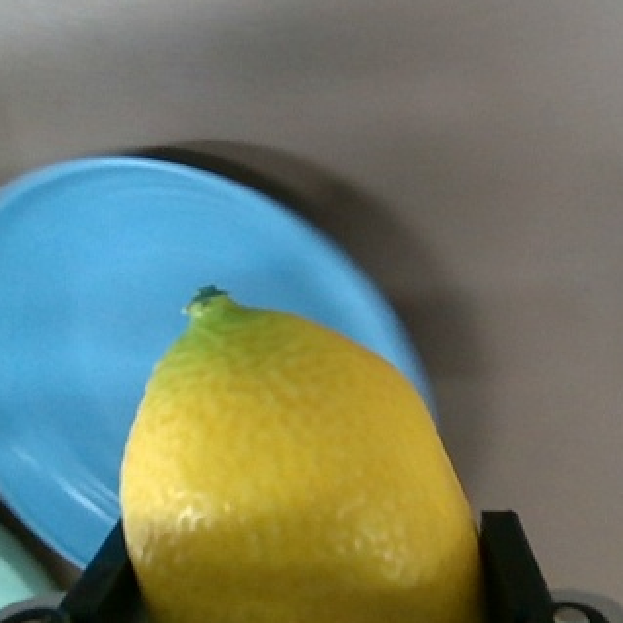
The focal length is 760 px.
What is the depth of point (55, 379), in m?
0.320
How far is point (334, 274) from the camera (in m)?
0.265
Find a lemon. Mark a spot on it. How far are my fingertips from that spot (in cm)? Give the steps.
Where the fingertips would meet: pixel (322, 536), depth ≈ 16.4 cm
Lemon: pixel (303, 551), depth ≈ 12.2 cm
Ahead = object depth − fingertip depth = 12.2 − 16.4 = -4.2 cm
Right of the fingertips ≈ 0.0 cm
Down from the fingertips ≈ -1.3 cm
Total distance = √(ahead² + right² + down²) = √((-4.2)² + 0.0² + (-1.3)²) = 4.4 cm
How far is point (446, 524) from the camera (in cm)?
13.4
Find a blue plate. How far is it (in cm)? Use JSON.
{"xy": [75, 268], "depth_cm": 29.9}
